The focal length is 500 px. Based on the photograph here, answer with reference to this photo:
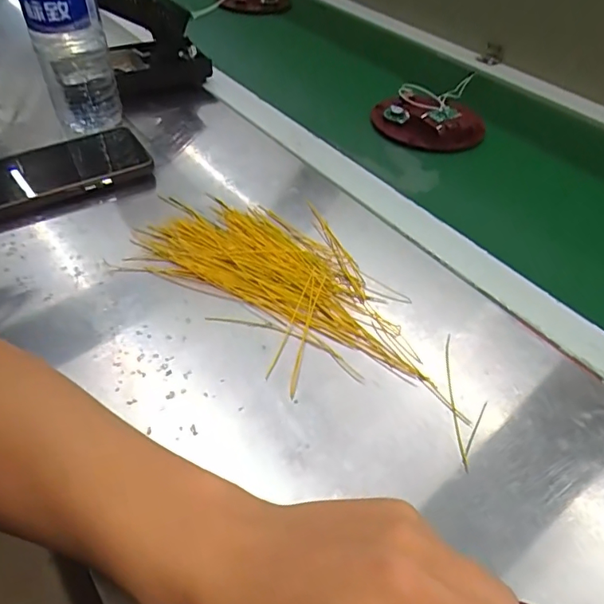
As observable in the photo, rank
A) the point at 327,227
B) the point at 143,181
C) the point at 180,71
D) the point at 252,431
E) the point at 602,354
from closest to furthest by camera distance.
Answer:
the point at 252,431 → the point at 602,354 → the point at 327,227 → the point at 143,181 → the point at 180,71

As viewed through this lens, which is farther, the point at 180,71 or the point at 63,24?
the point at 180,71

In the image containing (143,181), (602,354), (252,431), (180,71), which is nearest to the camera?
(252,431)

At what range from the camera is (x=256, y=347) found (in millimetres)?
318

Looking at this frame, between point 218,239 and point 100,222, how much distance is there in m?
0.11

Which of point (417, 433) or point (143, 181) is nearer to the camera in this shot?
point (417, 433)

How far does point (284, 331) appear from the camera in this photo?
1.077ft

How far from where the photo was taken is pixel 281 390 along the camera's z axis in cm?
29.7

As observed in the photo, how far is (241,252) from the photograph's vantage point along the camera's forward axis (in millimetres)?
366

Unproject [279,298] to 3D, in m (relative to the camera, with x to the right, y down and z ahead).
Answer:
(-0.016, -0.002, 0.343)

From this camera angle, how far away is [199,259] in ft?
1.21

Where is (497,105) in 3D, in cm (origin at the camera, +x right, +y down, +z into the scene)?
(25.3, -25.4, 64.2)

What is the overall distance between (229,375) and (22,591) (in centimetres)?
99.2

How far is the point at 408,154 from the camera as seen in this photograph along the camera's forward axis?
0.50 m

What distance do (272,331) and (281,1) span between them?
68.1 cm

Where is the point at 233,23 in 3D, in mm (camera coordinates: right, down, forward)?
(-106, -435, 776)

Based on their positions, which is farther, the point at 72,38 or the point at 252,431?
the point at 72,38

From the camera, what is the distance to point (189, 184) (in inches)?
17.57

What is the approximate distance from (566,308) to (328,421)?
0.648ft

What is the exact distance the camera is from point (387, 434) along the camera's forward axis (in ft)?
0.93

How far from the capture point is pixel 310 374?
0.31m

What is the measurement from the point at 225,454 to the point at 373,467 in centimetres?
8.0

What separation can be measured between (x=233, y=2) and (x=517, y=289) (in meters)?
0.66
